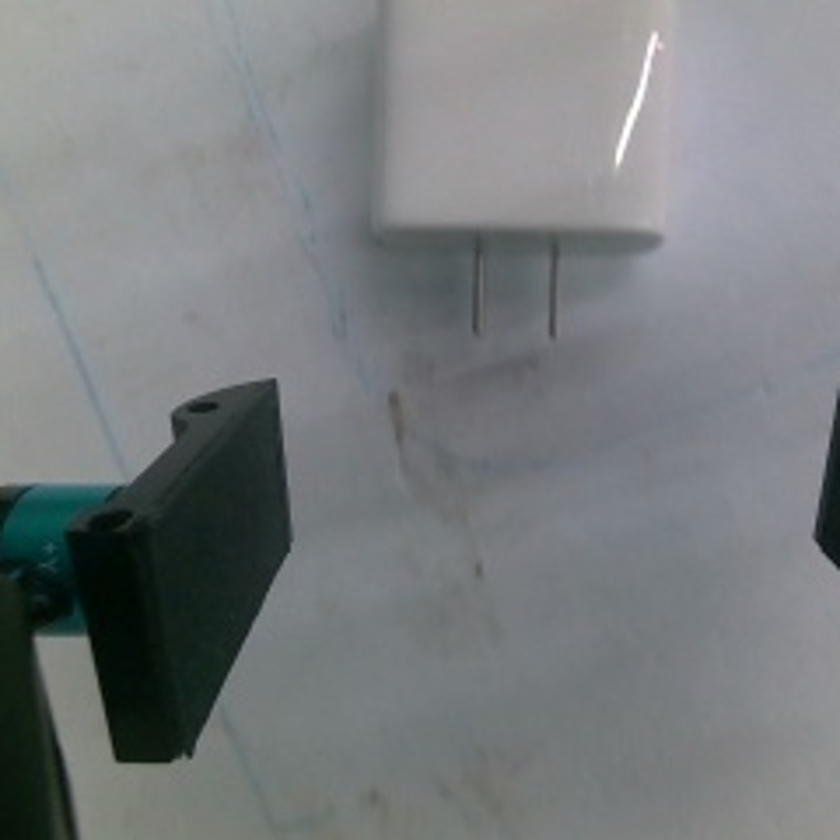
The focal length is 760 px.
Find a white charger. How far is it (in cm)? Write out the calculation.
Position in the image: (526, 106)
Edges: (379, 168), (663, 168)
Apparent span = 663 - 379 = 284 px
True span ≈ 4.7 cm
Depth = focal length × true span / apparent span = 760 × 4.7 / 284 = 12.6 cm
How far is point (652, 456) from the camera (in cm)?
14.3
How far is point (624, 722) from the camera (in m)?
0.148
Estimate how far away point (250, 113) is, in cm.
14.6
